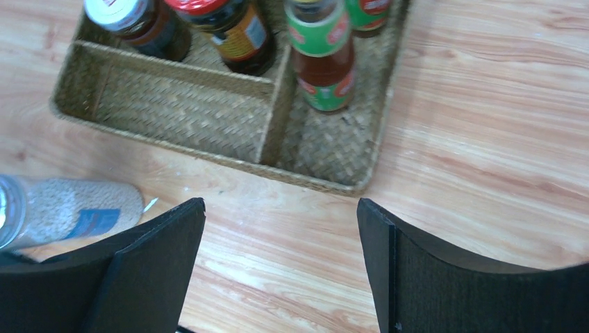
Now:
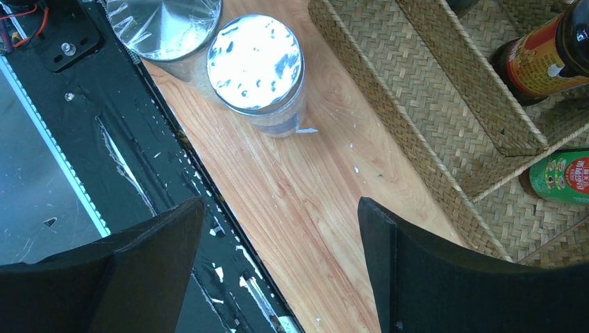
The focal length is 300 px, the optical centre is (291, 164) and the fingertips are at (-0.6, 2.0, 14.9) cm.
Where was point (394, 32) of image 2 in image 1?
[158, 91]
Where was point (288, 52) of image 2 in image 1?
out of view
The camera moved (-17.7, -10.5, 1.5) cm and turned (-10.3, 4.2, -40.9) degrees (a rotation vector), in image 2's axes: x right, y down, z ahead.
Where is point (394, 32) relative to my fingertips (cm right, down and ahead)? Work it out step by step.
Same point in image 1: (158, 91)
Lens distortion: small
With the camera's turn undone = (158, 91) rotated by (10.3, -4.2, 40.9) degrees = (230, -56)
Parallax in x = 230 - 394 = -164 px
Pixels from centre = 230 - 291 = -61 px
Depth = (focal length * move right - pixels from centre * move ahead) / parallax = (300 * (-17.7) - (-61) * 1.5) / (-164) = (-5310 - (-91.5)) / (-164) = -5218.5 / (-164) = 31.8 cm
Right of the camera: about 11.0 cm
Down from the camera: about -14.2 cm
From the fingertips = (right, down, depth) - fingertips = (11.0, -14.2, 31.8) - (-0.6, 2.0, 14.9) = (11.6, -16.2, 16.9) cm
Between the fingers? no
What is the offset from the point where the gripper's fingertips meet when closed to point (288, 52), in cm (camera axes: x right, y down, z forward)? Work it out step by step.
Same point in image 1: out of view, so can't triangulate
Estimated depth: about 17.2 cm
Right of the camera = (x - centre x) * depth / focal length = (288 - 291) * 17.2 / 300 = -0.2 cm
Down from the camera = (y - centre y) * depth / focal length = (52 - 164) * 17.2 / 300 = -6.4 cm
From the fingertips = (right, down, depth) - fingertips = (-0.2, -6.4, 17.2) - (-0.6, 2.0, 14.9) = (0.4, -8.4, 2.3) cm
Between the fingers? no
